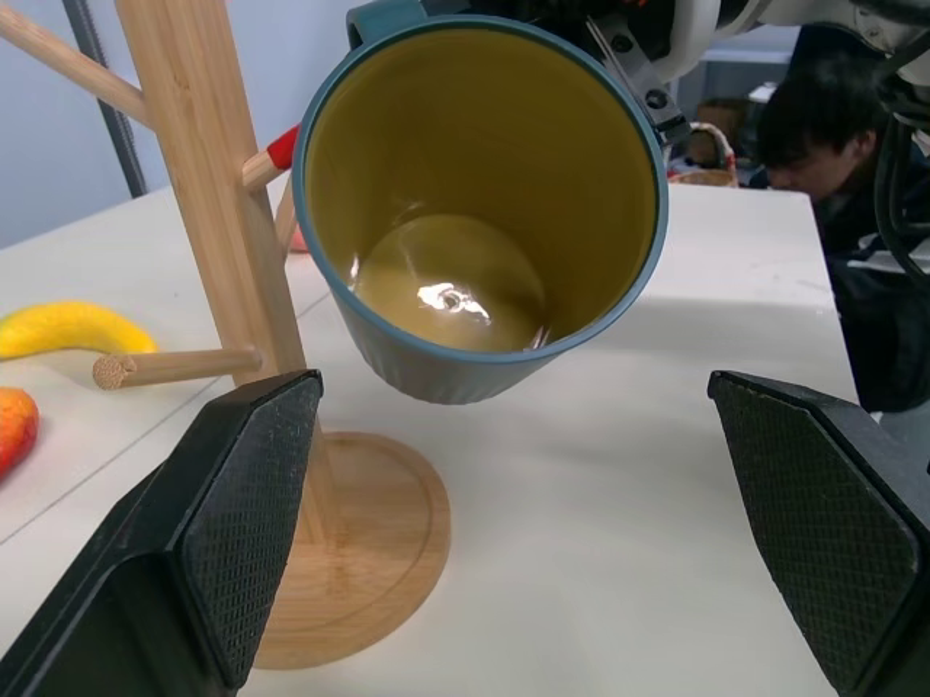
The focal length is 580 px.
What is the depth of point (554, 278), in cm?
18.3
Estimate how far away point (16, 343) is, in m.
0.393
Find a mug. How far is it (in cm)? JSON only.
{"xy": [480, 204], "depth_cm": 18.4}
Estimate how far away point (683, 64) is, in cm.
19.1
